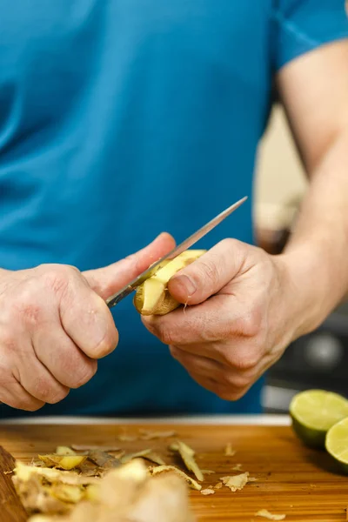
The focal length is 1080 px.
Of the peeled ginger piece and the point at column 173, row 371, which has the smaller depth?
the peeled ginger piece
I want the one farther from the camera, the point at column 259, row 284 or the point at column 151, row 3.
the point at column 151, row 3
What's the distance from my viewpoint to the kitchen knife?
73.1 centimeters
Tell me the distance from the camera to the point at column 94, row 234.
89.3 centimeters
